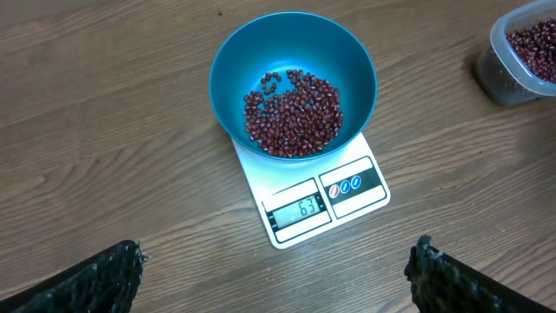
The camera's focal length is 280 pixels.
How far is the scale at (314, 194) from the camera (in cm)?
33.8
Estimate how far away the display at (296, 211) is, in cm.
33.2
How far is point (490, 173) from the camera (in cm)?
35.9
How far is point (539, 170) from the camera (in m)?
0.360
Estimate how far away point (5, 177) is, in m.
0.357
